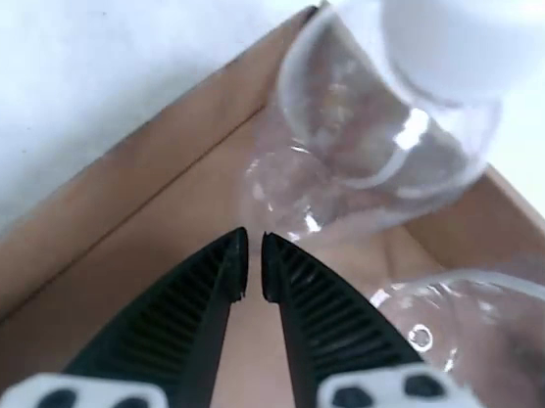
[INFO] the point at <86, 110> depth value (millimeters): 165
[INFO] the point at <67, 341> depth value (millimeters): 149
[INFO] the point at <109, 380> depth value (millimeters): 81
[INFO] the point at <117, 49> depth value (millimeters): 175
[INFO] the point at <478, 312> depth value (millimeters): 172
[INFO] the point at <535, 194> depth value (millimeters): 197
